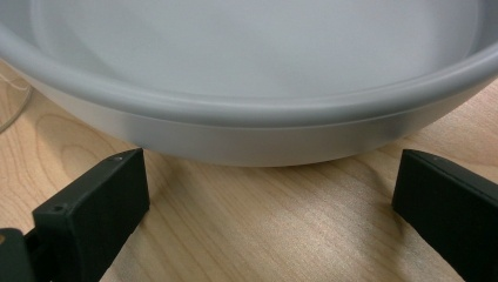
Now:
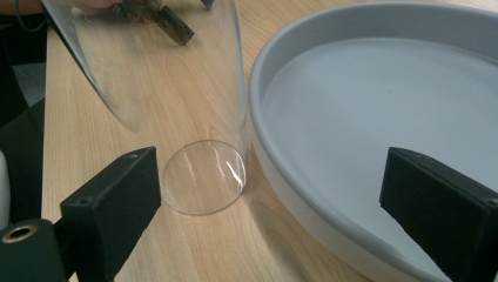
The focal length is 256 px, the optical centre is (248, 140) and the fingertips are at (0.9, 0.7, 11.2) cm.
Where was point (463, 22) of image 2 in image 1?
out of view
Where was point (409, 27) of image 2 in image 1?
out of view
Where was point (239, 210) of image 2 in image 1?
[19, 133]
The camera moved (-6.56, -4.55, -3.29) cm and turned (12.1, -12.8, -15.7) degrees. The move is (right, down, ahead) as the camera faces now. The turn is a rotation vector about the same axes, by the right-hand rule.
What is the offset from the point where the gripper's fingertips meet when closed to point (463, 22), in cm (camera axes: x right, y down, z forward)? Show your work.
Same point in image 1: out of view, so can't triangulate
Depth by eye ≈ 22.6 cm
Right of the camera = (x − centre x) × depth / focal length = (463 − 248) × 22.6 / 256 = 19.0 cm
Down from the camera = (y − centre y) × depth / focal length = (22 − 140) × 22.6 / 256 = -10.4 cm
Offset = (right, down, depth) − fingertips = (19.0, -10.4, 22.6) − (0.9, 0.7, 11.2) = (18.1, -11.1, 11.4) cm
Is that point where the fingertips would close? no
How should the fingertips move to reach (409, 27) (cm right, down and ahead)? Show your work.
Same point in image 1: out of view, so can't triangulate
Depth by eye ≈ 24.4 cm
Right of the camera ≈ 15.5 cm
Down from the camera ≈ -10.9 cm
Offset = (right, down, depth) − fingertips = (15.5, -10.9, 24.4) − (0.9, 0.7, 11.2) = (14.6, -11.6, 13.2) cm
Is that point where the fingertips would close? no
